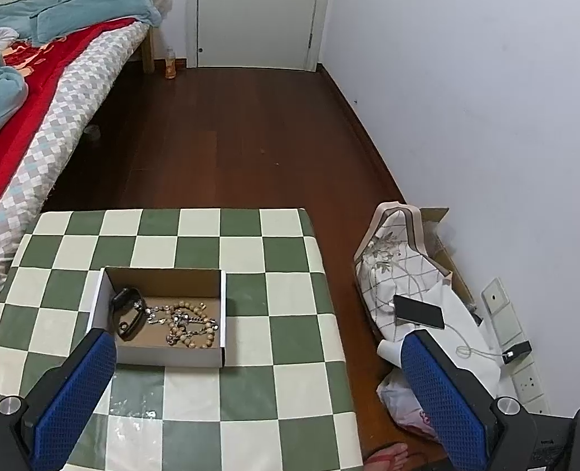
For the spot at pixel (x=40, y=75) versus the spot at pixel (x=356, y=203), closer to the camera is the spot at pixel (x=40, y=75).
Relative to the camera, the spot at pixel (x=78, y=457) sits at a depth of 30 centimetres.
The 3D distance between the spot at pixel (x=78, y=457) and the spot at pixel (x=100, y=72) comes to 122 centimetres.
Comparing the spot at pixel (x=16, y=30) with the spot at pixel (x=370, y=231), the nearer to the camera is the spot at pixel (x=370, y=231).
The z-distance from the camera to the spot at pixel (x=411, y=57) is 113 centimetres.
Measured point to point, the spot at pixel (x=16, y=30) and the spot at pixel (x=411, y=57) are 209 centimetres apart.
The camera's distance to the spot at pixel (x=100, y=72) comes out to 102 centimetres.
